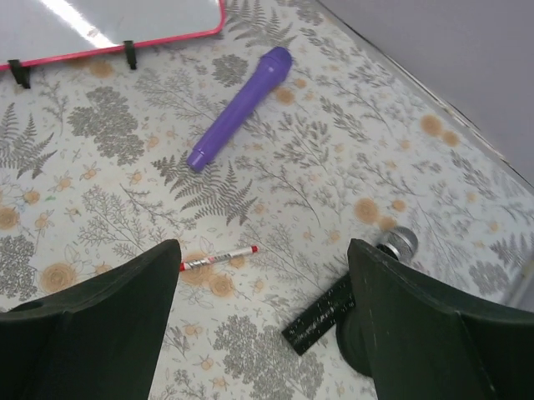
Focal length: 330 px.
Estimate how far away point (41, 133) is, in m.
0.45
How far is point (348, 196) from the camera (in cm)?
49.8
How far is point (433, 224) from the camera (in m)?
0.51
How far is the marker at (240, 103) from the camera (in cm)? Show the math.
Actual size ≈ 22.9 cm
Endpoints: (187, 164), (287, 51)
Size in pixels = √((287 - 187)² + (164 - 51)²) = 151 px
Depth = focal length × actual size / size in pixels = 330 × 22.9 / 151 = 50.0 cm
